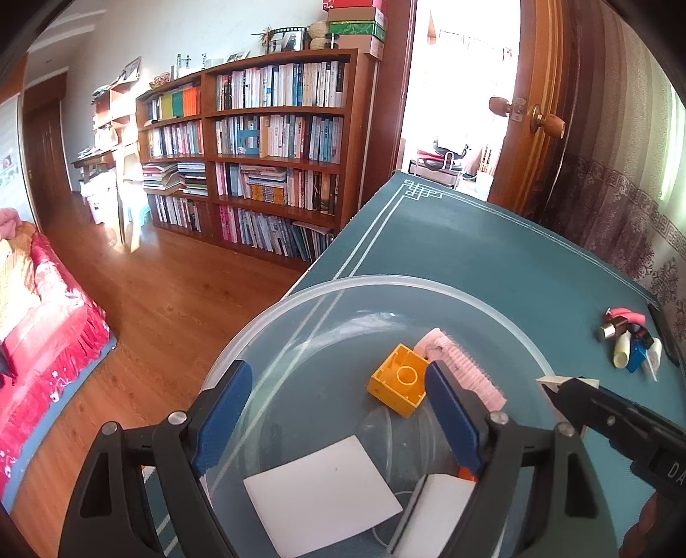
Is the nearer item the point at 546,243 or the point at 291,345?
the point at 291,345

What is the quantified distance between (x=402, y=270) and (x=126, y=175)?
7.505 feet

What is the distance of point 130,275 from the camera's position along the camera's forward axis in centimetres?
126.7

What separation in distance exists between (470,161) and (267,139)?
2.671 metres

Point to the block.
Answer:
(551, 380)

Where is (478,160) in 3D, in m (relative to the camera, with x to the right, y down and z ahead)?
(1.763, -1.671, 2.668)

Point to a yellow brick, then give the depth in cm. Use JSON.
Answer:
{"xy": [399, 380], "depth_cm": 14.2}

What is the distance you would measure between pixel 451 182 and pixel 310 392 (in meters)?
3.042

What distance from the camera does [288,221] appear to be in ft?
4.208

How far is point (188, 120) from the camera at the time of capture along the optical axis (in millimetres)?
1106

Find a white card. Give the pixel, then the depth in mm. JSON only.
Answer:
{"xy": [326, 494], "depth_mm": 89}

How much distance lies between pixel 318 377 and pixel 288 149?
3.804 feet

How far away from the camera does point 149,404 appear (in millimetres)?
730

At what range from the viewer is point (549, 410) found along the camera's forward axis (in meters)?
0.119

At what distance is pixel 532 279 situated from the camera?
0.265 metres

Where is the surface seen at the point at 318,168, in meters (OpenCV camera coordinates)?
(-0.082, -0.526, 1.027)

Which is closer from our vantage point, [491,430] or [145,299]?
[491,430]

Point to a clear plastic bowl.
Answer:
(386, 281)

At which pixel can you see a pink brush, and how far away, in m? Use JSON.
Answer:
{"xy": [467, 363], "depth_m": 0.147}

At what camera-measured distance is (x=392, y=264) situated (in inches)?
10.23

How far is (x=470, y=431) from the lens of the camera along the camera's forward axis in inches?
2.61

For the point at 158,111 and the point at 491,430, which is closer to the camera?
the point at 491,430
